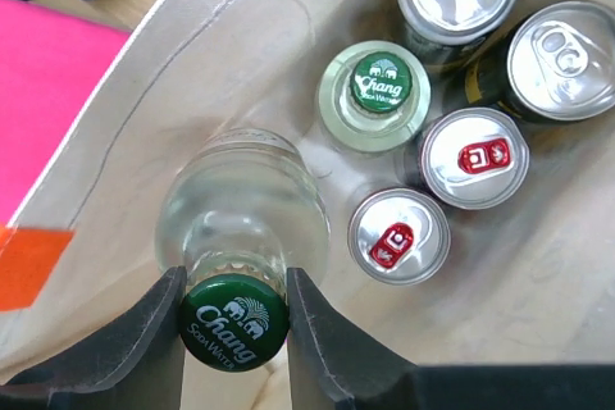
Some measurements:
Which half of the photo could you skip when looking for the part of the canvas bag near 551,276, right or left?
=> Left.
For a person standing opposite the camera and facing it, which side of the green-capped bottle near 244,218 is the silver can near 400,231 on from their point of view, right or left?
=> Left.
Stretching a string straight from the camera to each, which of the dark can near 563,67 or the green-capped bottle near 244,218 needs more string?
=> The dark can.
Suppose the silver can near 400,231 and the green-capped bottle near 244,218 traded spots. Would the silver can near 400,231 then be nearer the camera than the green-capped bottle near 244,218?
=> Yes.
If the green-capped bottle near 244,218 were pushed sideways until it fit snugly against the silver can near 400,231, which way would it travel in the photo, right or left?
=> Right.
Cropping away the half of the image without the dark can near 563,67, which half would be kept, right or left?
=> Right.
